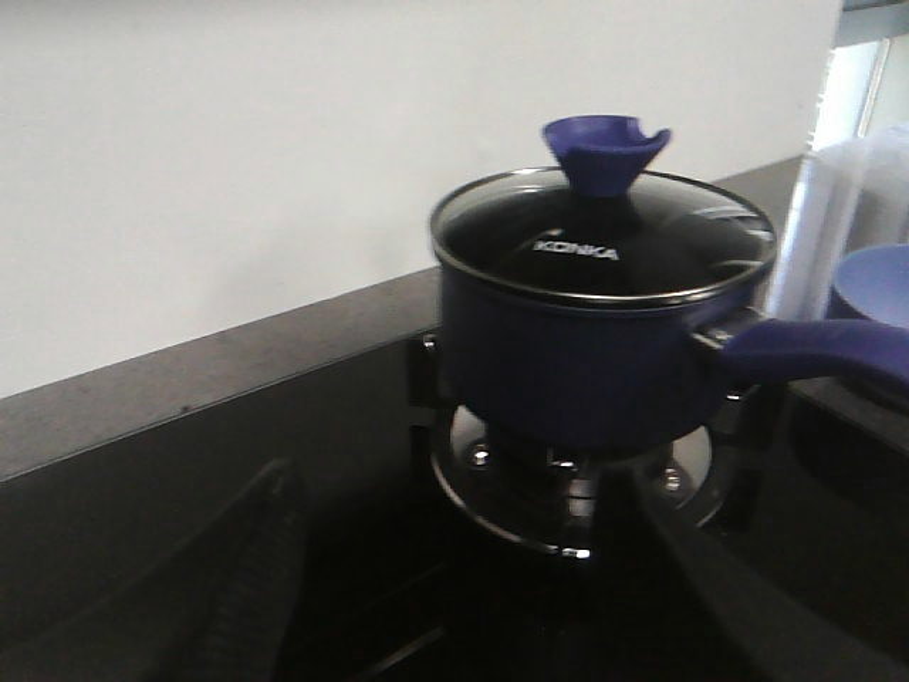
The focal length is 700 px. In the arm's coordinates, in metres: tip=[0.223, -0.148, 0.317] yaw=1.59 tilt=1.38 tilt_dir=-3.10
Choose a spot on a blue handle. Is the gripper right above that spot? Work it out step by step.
Blue handle: pixel (601, 152)
Going straight down, the gripper lands: below the image
Gap right in the image ~ 0.064 m
Gap up in the image ~ 0.218 m
Image right, in the arm's axes = (cos(yaw), sin(yaw)) = (cos(1.59), sin(1.59)) = (-0.019, 1.000)
Image up, in the arm's axes = (-sin(yaw), cos(yaw)) = (-1.000, -0.019)
Move = gap right * image right + gap up * image up = 0.064 * (-0.019, 1.000) + 0.218 * (-1.000, -0.019) = (-0.219, 0.060) m
Target = tip + move = (0.223, -0.148) + (-0.219, 0.060) = (0.004, -0.088) m
Length of the move = sqrt((-0.219)**2 + 0.060**2) = 0.227 m
Lined up (within 0.02 m)? 0.227 >= 0.02, so no
